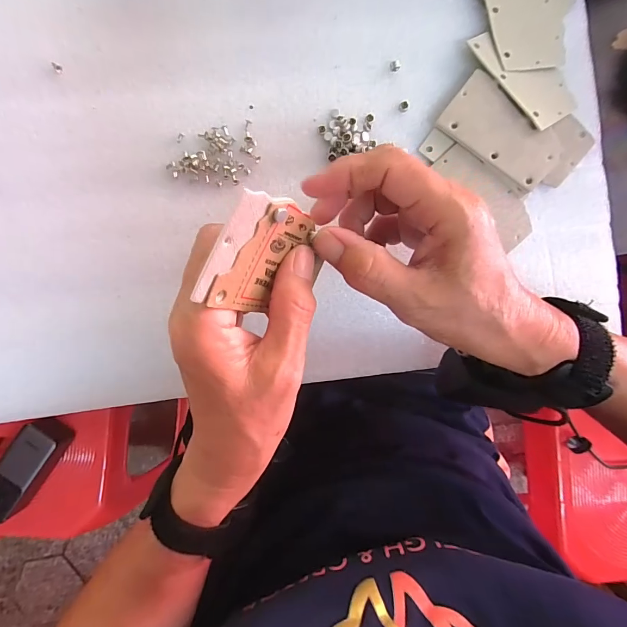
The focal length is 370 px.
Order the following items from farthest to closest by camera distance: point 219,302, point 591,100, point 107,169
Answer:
1. point 591,100
2. point 107,169
3. point 219,302

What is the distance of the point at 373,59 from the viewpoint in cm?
27.3

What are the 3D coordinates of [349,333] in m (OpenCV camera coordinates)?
(0.026, 0.013, 0.276)

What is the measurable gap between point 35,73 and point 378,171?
266 millimetres

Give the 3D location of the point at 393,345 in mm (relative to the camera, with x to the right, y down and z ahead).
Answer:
(59, 23, 277)

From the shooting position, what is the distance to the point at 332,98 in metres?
0.269

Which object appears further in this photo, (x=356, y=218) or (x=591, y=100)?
(x=591, y=100)

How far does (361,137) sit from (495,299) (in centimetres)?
16.1

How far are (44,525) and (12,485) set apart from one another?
93 millimetres

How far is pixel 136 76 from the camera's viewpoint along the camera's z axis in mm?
260

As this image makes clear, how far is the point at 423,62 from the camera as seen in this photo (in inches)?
10.82

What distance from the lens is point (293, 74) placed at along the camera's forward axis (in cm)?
26.9

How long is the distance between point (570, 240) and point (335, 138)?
7.60 inches

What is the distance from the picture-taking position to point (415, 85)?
0.904 ft

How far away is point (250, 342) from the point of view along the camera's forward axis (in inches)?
6.98

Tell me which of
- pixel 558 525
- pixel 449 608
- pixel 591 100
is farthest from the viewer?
pixel 558 525

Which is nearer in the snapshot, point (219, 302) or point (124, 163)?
point (219, 302)

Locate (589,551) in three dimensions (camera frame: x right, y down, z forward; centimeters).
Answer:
(42.3, 36.4, 59.5)

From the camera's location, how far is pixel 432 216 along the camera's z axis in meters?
0.170

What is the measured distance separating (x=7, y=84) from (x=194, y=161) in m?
0.143

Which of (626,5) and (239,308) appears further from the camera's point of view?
(626,5)

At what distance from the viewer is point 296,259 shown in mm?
179

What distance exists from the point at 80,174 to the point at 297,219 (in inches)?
7.53
